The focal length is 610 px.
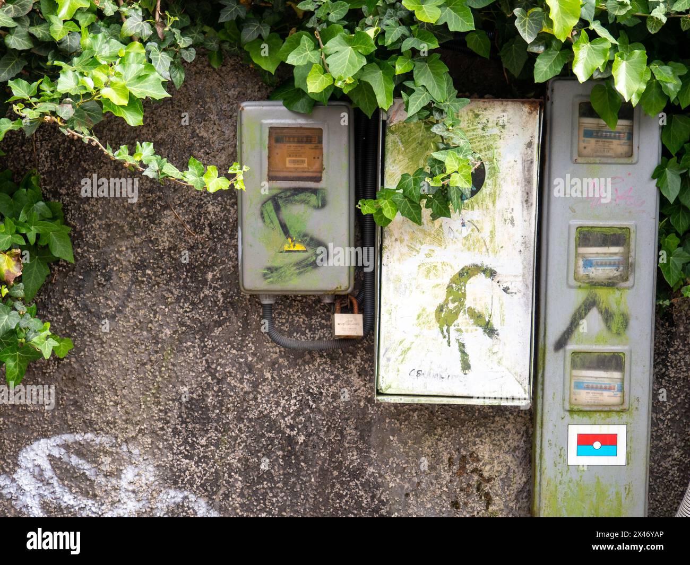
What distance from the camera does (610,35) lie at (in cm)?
201

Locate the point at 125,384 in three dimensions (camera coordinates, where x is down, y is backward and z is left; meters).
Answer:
(0.43, -2.58, 0.93)

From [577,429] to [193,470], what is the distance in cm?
157

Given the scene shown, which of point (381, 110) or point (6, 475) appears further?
point (6, 475)

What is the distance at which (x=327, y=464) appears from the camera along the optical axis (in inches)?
102

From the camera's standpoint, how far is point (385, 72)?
6.73 feet

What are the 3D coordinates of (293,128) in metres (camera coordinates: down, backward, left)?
(-0.57, -2.23, 0.19)

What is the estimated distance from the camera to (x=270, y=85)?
2414 mm

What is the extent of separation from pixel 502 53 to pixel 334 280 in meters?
1.04

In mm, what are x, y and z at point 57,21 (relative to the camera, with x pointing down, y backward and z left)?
(-849, -1973, 937)

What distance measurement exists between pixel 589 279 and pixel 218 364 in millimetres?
1513

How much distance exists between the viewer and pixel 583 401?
2.27m

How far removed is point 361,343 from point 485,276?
0.62 m

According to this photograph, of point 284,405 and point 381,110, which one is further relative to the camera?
point 284,405

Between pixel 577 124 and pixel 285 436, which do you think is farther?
pixel 285 436

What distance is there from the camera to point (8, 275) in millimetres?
2221

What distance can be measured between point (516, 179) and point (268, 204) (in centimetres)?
91

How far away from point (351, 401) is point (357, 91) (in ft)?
4.12

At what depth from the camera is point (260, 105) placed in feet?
7.32

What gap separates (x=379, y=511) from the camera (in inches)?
102

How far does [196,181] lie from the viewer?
207 cm
